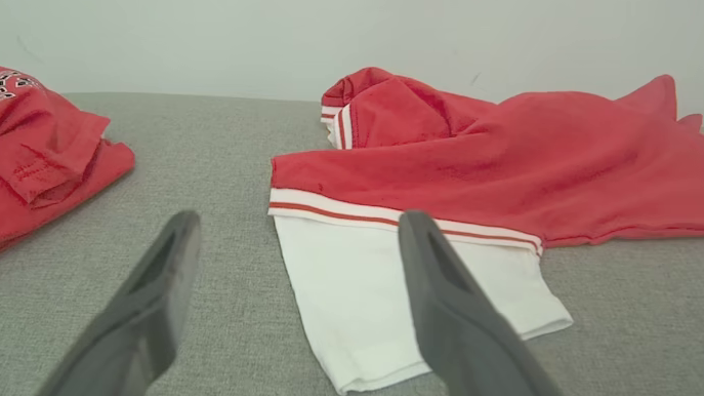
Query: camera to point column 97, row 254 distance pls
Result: 277 mm.
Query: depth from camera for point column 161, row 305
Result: 79 mm.
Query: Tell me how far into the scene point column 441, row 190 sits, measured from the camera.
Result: 337 mm.
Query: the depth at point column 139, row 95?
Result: 521 mm.
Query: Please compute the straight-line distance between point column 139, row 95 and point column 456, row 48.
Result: 400 mm.
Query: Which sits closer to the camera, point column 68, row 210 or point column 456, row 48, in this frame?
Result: Point column 68, row 210.
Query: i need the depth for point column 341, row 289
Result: 272 mm.
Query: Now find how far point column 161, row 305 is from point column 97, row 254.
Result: 231 mm.
